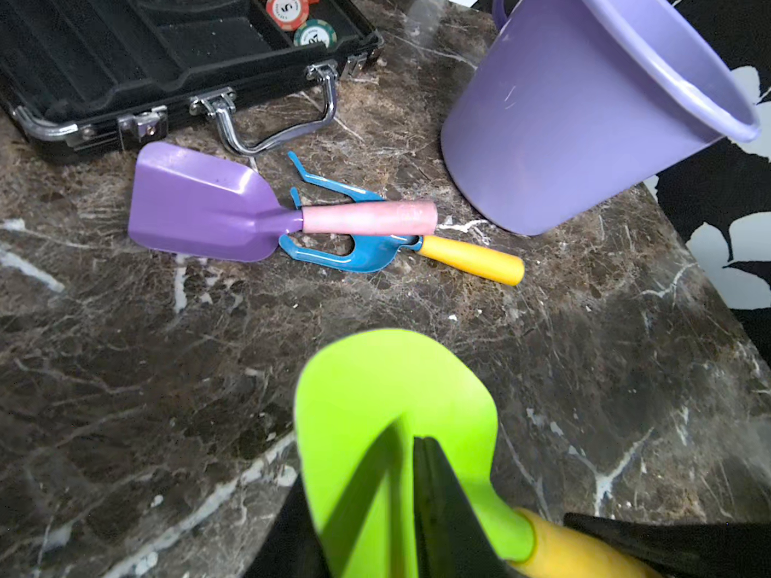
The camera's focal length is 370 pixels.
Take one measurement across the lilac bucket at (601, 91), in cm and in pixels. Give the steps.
Real size: about 25.2 cm
Edges: (468, 200), (673, 8)
Apparent size = sqrt((673 - 468)^2 + (200 - 8)^2) = 281 px
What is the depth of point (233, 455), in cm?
18.5
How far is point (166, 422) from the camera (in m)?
0.180
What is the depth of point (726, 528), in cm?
12.9
